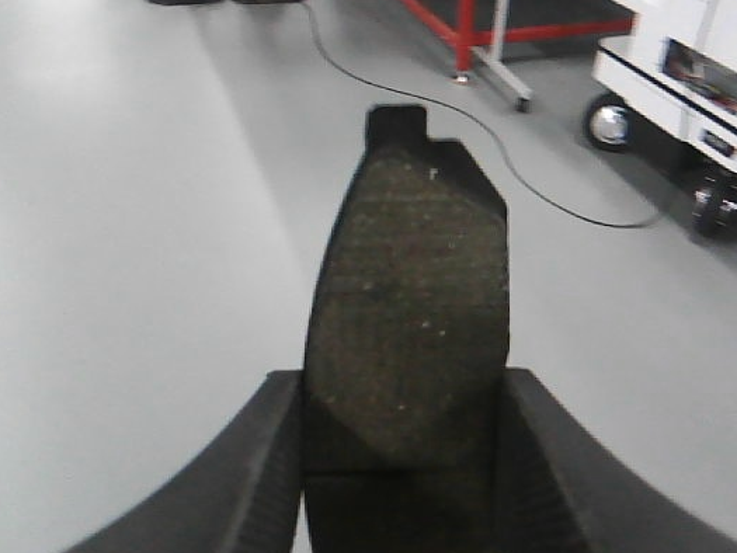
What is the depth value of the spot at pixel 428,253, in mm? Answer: 120 mm
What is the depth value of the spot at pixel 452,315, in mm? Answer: 118 mm
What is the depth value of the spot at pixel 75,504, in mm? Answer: 1209 mm
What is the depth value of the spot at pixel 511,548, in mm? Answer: 111 mm
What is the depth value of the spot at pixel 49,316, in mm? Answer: 1556 mm
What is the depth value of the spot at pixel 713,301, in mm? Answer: 1650 mm
